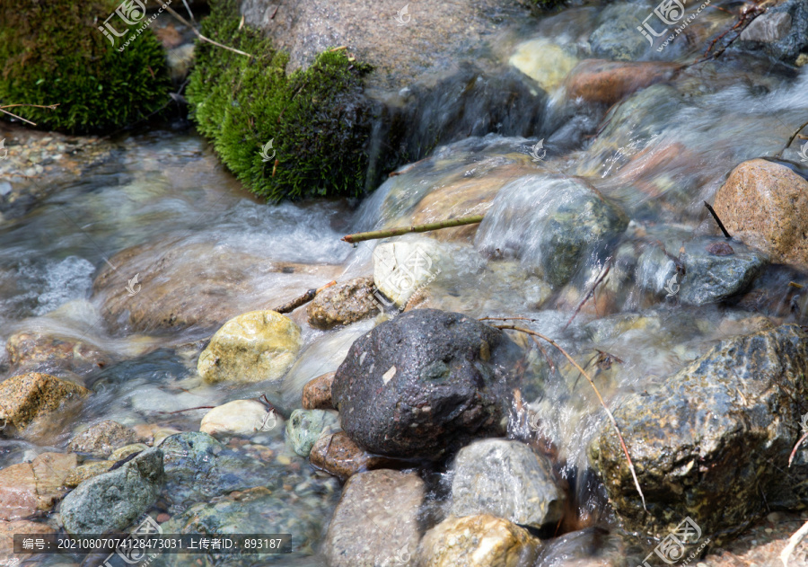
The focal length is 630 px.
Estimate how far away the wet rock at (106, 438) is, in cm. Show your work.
Edge pixels: (72, 451), (124, 425)
True size ~ 33.2 cm
Size in the image = sqrt((124 - 72)**2 + (451 - 425)**2) = 58 px
Depth = focal length * true size / size in the image = 630 * 33.2 / 58 = 360.6 cm
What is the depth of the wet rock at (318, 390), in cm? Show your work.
Edge pixels: (327, 372), (326, 409)
True size ~ 21.3 cm
Size in the image = sqrt((327 - 326)**2 + (409 - 372)**2) = 37 px
Depth = focal length * true size / size in the image = 630 * 21.3 / 37 = 362.7 cm
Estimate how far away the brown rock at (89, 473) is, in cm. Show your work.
Edge pixels: (64, 485), (114, 461)
True size ~ 28.9 cm
Size in the image = sqrt((114 - 64)**2 + (485 - 461)**2) = 55 px
Depth = focal length * true size / size in the image = 630 * 28.9 / 55 = 331.0 cm
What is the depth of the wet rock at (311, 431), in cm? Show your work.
Edge pixels: (286, 428), (340, 428)
True size ~ 30.4 cm
Size in the image = 340 - 286 = 54 px
Depth = focal length * true size / size in the image = 630 * 30.4 / 54 = 354.7 cm
